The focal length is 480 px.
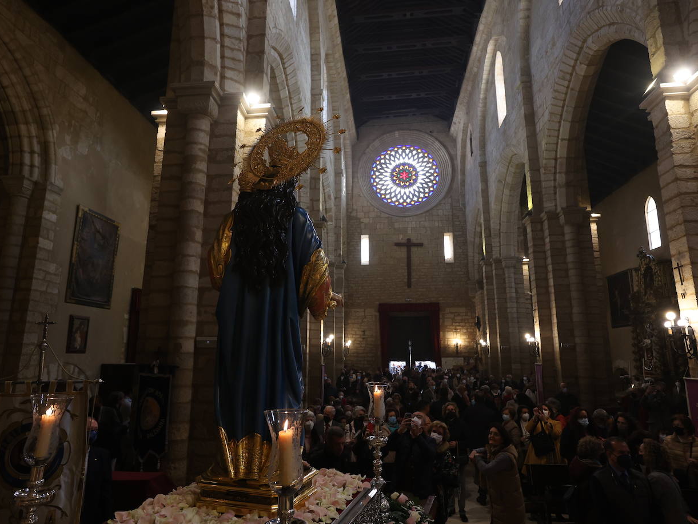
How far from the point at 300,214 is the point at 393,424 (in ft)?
12.3

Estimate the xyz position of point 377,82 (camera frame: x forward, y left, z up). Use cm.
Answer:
(2086, -126, 789)

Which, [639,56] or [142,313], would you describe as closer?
[142,313]

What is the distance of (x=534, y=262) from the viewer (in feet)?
34.8

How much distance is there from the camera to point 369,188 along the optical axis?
2322 centimetres

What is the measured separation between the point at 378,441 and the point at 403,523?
0.46 m

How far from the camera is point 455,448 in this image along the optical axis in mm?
5549

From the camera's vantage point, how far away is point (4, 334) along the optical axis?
7545mm

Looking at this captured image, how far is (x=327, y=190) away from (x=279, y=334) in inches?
576

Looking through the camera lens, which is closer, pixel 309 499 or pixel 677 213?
pixel 309 499

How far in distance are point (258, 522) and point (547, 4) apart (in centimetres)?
1212

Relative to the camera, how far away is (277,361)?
96.6 inches

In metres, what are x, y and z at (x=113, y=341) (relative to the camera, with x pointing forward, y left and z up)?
(10.42, 5.16, -1.73)

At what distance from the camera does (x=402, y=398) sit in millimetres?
10670

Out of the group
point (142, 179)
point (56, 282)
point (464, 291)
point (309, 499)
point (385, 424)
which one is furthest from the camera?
point (464, 291)

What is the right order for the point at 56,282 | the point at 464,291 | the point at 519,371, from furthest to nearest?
the point at 464,291 → the point at 519,371 → the point at 56,282

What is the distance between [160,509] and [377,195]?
21565 mm

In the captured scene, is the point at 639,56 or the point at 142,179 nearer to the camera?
the point at 639,56

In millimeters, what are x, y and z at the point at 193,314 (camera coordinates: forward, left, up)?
(5511, 1801, -605)

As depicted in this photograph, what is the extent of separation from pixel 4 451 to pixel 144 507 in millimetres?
816

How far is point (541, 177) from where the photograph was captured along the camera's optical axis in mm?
10960

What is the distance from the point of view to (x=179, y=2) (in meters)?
6.41

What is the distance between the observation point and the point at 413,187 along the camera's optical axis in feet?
76.3
